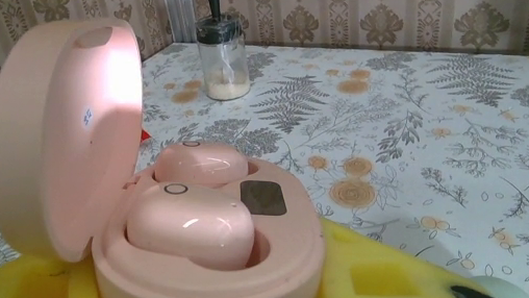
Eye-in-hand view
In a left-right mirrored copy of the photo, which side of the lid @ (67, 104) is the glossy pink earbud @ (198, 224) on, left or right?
left

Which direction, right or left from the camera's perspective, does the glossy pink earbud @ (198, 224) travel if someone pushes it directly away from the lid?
right

